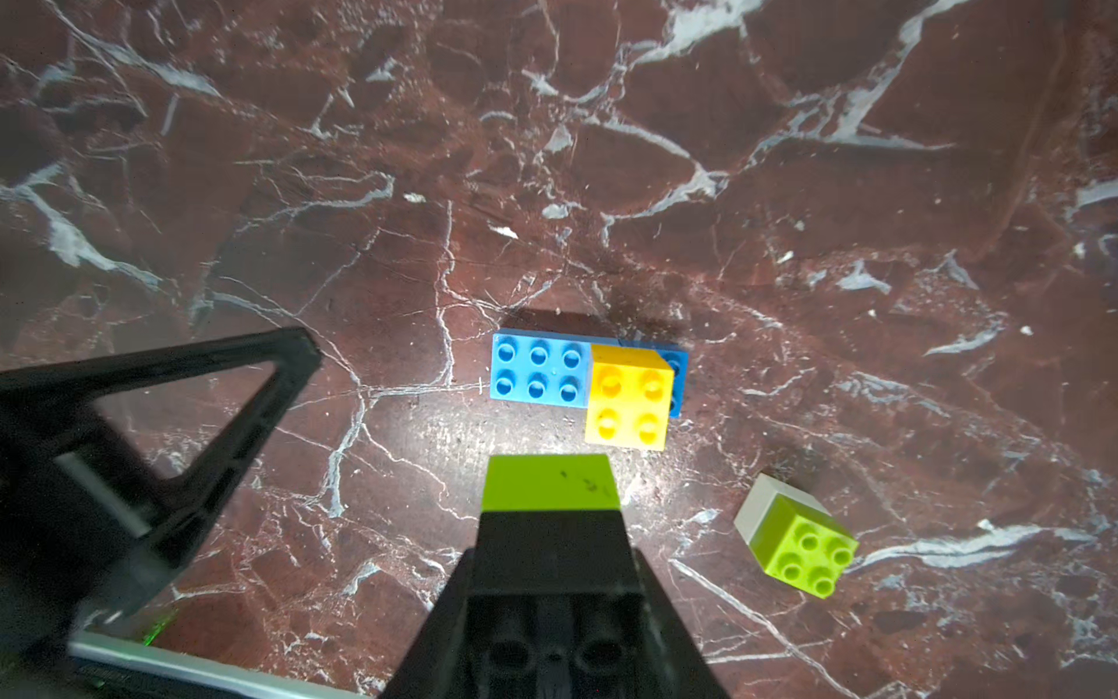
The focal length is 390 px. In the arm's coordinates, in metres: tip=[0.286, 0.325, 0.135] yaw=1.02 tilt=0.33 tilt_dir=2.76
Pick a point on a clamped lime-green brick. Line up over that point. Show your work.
Clamped lime-green brick: pixel (551, 484)
Going straight down, the gripper lands at: (553, 567)
Gap right in the picture: about -0.001 m
Gap up in the picture: about 0.019 m
Picture right, in the arm's axes = (cos(yaw), sin(yaw)) = (cos(1.02), sin(1.02)) = (0.523, 0.852)
Picture up, in the arm's axes = (-sin(yaw), cos(yaw)) = (-0.852, 0.523)
Move = gap right * picture right + gap up * picture up = -0.001 * (0.523, 0.852) + 0.019 * (-0.852, 0.523) = (-0.017, 0.009) m
Target = tip + move = (0.286, 0.325) + (-0.017, 0.009) = (0.269, 0.334) m
Length of the move = sqrt((-0.017)^2 + 0.009^2) = 0.019 m
Lined up already (within 0.02 m)? 0.019 < 0.02, so yes
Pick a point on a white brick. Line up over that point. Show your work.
White brick: pixel (753, 511)
Going straight down, the gripper lands at: (553, 567)
Gap right in the picture: about 0.101 m
Gap up in the picture: about -0.048 m (measured in the arm's xy plane; from this camera angle, the point appears above the landing spot)
Picture right, in the arm's axes = (cos(yaw), sin(yaw)) = (cos(1.02), sin(1.02)) = (0.523, 0.852)
Picture up, in the arm's axes = (-sin(yaw), cos(yaw)) = (-0.852, 0.523)
Move = gap right * picture right + gap up * picture up = 0.101 * (0.523, 0.852) + (-0.048) * (-0.852, 0.523) = (0.094, 0.061) m
Target = tip + move = (0.286, 0.325) + (0.094, 0.061) = (0.380, 0.386) m
Length of the move = sqrt(0.094^2 + 0.061^2) = 0.112 m
Lined up already (within 0.02 m)? 0.112 >= 0.02, so no
